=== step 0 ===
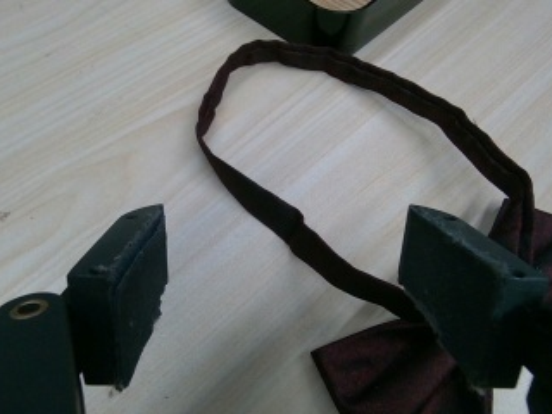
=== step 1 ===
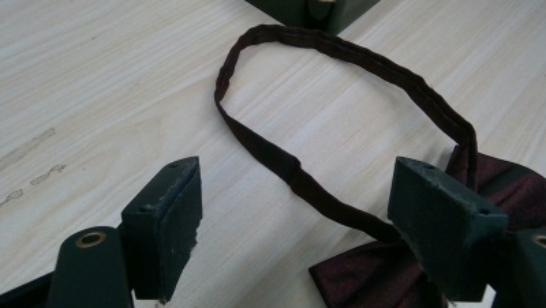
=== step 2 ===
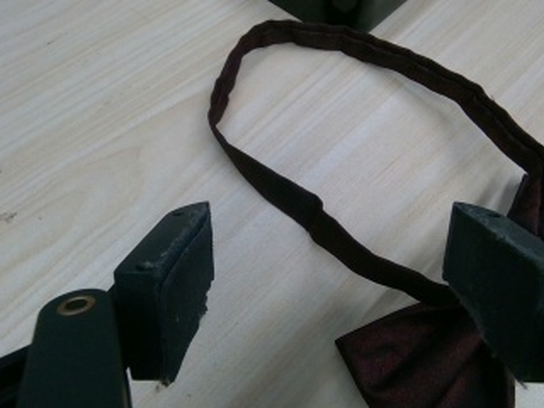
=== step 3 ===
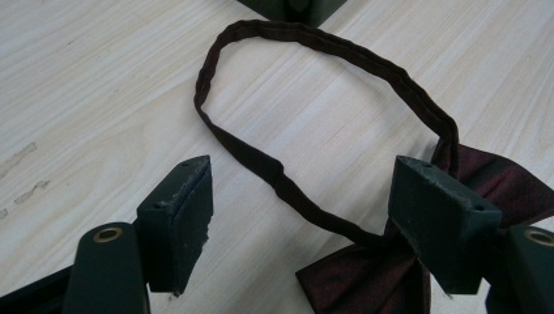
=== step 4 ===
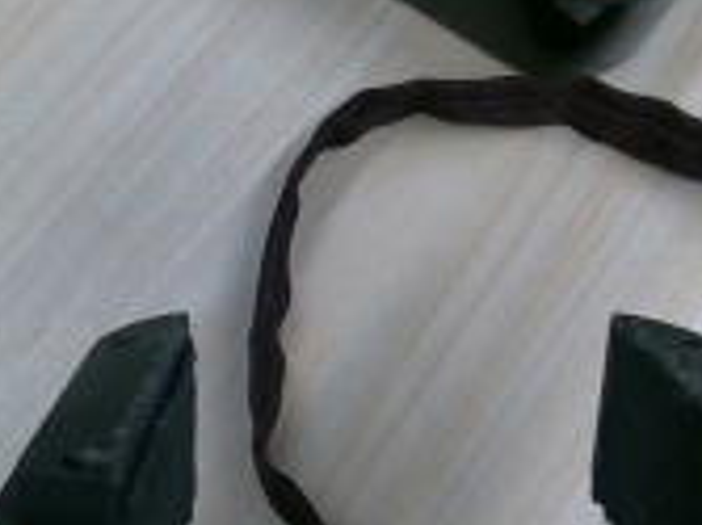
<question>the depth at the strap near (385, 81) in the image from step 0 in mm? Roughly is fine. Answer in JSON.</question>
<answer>{"estimate_mm": 196}</answer>
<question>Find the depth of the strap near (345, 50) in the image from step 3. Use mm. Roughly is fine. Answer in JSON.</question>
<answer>{"estimate_mm": 180}</answer>
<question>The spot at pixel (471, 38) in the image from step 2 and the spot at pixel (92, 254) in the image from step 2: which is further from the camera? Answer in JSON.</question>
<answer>{"estimate": "spot at pixel (471, 38) in the image from step 2"}</answer>
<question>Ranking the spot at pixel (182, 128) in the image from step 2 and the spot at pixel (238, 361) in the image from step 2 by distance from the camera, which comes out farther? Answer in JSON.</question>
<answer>{"estimate": "spot at pixel (182, 128) in the image from step 2"}</answer>
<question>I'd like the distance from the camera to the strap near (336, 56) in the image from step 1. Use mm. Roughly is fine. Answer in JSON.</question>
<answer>{"estimate_mm": 203}</answer>
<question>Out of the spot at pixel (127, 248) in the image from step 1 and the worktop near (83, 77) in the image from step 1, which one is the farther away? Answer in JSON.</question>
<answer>{"estimate": "worktop near (83, 77) in the image from step 1"}</answer>
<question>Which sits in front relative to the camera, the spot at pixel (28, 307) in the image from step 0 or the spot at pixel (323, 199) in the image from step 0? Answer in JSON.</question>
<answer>{"estimate": "spot at pixel (28, 307) in the image from step 0"}</answer>
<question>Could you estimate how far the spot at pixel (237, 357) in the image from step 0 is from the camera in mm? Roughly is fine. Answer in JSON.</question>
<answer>{"estimate_mm": 136}</answer>
